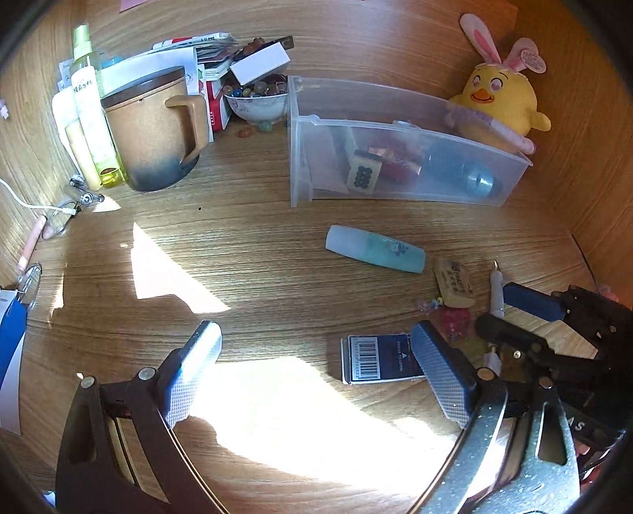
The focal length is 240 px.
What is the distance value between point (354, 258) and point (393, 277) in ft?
0.102

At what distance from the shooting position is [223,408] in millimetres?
105

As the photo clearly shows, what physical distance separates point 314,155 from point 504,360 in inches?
8.11

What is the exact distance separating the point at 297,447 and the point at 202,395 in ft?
0.194

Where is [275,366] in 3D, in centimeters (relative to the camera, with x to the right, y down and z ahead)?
(-2.3, 6.1, 12.3)

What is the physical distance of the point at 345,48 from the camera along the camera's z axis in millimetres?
279

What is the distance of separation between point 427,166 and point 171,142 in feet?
0.758

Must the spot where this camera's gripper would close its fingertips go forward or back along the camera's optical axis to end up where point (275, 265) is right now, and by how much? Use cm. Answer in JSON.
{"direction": "forward", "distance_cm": 3.3}

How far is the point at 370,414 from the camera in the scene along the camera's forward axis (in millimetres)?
108

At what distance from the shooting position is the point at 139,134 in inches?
5.97

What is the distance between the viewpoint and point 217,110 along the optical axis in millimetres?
247

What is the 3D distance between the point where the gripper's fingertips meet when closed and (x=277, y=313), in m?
0.026

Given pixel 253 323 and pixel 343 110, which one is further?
pixel 343 110

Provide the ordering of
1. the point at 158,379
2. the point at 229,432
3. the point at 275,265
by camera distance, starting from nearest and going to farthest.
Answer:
the point at 158,379 → the point at 229,432 → the point at 275,265

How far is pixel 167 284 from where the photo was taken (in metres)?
0.147

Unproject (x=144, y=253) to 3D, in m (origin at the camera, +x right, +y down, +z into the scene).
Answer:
(-0.140, -0.001, 0.161)

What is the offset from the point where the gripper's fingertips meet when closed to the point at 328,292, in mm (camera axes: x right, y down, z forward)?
(8, -11, 23)

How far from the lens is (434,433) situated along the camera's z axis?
0.099m

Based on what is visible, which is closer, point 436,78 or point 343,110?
point 343,110

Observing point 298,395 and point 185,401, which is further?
point 298,395

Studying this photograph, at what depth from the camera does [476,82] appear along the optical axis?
0.862ft

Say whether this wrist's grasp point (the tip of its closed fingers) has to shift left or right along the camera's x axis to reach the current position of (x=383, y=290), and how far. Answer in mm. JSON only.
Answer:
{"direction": "right", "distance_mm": 45}

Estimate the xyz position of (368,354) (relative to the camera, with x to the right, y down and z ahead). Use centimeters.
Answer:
(2.8, 5.4, 12.2)

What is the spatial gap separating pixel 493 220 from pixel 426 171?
0.111 metres

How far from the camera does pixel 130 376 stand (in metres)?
0.104

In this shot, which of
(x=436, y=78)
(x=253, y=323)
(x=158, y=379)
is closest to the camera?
(x=158, y=379)

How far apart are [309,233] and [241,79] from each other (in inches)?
9.24
